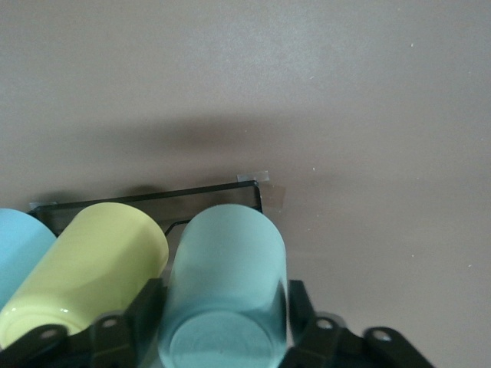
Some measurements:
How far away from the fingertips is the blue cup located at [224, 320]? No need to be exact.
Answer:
5 cm from the fingertips.
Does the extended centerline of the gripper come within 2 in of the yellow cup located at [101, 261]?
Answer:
no
